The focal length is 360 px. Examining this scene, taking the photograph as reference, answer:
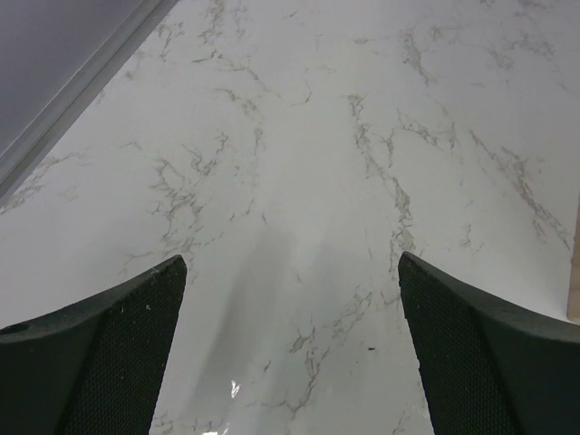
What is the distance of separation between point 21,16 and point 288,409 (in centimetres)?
35.6

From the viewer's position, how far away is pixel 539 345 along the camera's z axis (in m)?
0.064

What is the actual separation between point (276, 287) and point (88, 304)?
0.135 meters

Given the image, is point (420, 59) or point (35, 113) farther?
point (420, 59)

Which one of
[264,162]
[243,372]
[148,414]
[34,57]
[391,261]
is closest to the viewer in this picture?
[148,414]

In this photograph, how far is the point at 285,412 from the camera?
19.0 cm

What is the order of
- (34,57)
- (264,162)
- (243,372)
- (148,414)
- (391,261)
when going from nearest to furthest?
(148,414) < (243,372) < (391,261) < (264,162) < (34,57)

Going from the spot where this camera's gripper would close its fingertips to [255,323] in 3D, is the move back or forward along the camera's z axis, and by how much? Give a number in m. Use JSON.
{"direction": "forward", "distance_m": 0.061}

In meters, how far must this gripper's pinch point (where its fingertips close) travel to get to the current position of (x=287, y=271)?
0.077

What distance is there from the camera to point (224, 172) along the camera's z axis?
25.6cm

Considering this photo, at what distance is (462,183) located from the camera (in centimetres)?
26.0

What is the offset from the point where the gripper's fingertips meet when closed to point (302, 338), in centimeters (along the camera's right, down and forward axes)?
(0.6, 5.1, 5.8)

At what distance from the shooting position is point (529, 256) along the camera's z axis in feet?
0.774

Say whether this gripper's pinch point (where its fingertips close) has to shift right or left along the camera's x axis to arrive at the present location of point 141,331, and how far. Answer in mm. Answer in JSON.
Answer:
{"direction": "left", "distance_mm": 45}

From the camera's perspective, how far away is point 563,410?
6.1cm

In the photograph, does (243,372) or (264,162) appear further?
(264,162)

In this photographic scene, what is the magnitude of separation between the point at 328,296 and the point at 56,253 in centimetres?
17.5

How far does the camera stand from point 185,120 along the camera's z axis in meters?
0.277

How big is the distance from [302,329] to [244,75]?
0.211m

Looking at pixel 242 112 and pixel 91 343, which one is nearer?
pixel 91 343

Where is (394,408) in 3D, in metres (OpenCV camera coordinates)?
(0.055, 0.104, 0.193)

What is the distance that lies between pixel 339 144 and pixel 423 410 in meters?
0.184

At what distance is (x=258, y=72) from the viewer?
0.300 meters

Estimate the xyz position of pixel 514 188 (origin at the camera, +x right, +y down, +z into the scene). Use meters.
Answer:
(0.162, -0.023, 0.260)

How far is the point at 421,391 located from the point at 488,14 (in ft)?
1.162

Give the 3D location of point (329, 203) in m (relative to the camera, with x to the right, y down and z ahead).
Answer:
(0.024, -0.011, 0.249)

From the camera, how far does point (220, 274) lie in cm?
22.2
